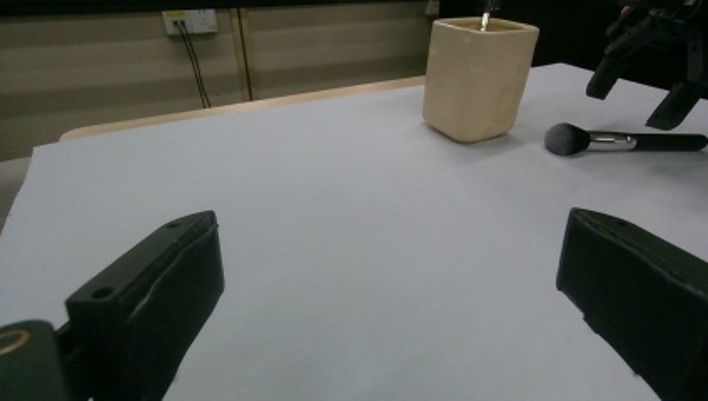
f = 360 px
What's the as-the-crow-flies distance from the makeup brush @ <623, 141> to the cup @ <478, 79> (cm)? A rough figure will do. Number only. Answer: 17
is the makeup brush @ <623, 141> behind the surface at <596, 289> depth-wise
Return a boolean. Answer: true
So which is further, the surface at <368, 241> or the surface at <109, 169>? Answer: surface at <109, 169>
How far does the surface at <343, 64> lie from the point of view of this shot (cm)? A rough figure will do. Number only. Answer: 168
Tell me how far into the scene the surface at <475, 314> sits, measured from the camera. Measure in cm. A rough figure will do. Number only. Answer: 20
